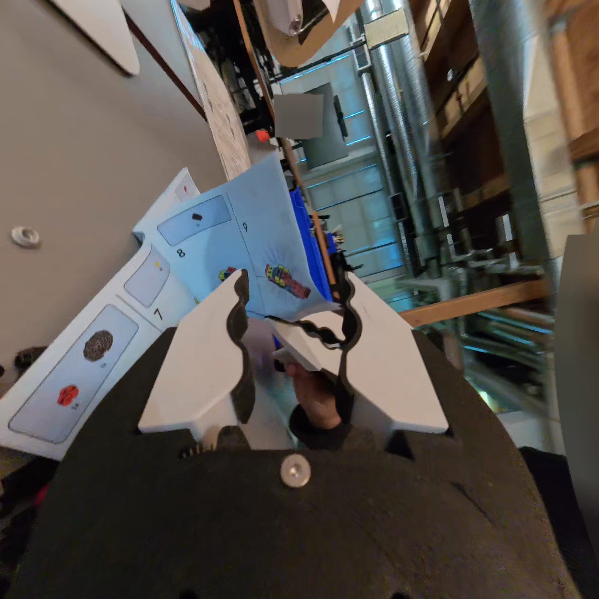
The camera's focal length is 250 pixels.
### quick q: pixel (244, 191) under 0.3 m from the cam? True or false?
True

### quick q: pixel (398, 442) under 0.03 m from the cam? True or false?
False

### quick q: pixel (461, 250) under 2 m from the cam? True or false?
False

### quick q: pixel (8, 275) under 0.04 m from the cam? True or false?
False

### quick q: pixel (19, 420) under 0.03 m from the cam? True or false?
False

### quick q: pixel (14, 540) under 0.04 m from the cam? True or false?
False

